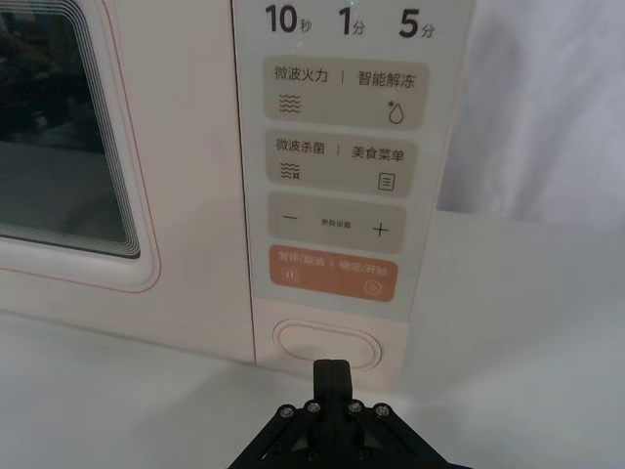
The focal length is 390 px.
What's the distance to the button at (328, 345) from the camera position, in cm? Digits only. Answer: 20.5
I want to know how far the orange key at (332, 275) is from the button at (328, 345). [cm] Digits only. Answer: 4.7
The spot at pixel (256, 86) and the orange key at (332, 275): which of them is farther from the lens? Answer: orange key at (332, 275)
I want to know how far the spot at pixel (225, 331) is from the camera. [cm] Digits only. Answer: 22.0
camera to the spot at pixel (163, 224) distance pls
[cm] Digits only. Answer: 19.0
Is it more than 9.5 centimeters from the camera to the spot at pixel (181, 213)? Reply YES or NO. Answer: YES
